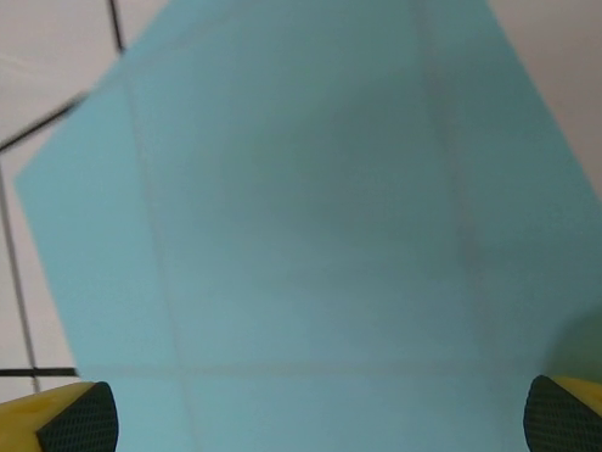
pre-approach fingertip alignment for the turquoise-blue paper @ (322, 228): right: 1 mm and up: 18 mm
forward gap from the gripper tips along the tool axis to the turquoise-blue paper: 41 mm
